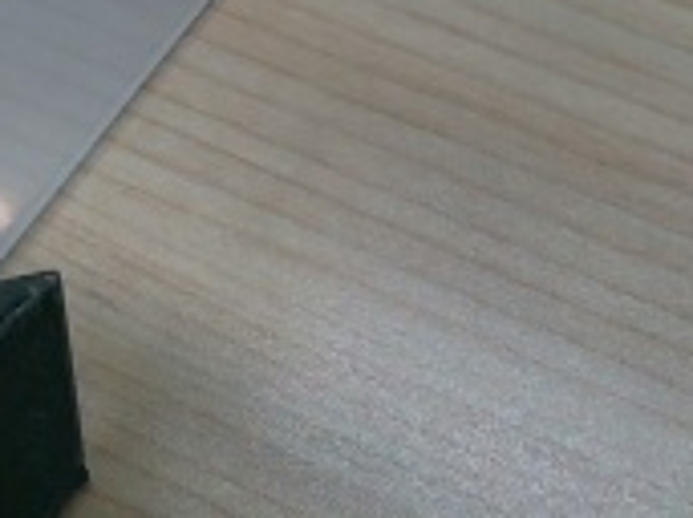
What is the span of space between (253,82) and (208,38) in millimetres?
10

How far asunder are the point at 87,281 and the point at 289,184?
2.8 cm

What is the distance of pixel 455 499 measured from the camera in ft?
0.322

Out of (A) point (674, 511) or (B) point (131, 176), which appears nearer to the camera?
(A) point (674, 511)

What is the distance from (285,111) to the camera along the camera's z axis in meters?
0.121

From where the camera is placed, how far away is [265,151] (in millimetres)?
119

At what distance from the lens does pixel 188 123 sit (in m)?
0.121

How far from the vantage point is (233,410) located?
10.4 cm

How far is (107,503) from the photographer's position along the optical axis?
101 mm

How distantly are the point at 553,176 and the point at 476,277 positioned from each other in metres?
0.018

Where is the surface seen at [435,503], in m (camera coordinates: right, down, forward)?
(0.010, 0.027, 0.098)

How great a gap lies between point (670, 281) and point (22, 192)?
0.273ft

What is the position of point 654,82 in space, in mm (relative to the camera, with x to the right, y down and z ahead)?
(43, -24, 118)

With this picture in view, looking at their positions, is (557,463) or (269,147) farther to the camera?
(269,147)

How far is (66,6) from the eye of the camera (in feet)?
0.429

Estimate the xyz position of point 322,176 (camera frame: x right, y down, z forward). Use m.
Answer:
(-0.003, -0.011, 0.117)

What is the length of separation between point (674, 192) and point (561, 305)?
2.2cm

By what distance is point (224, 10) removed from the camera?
129mm

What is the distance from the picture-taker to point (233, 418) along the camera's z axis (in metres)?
0.104
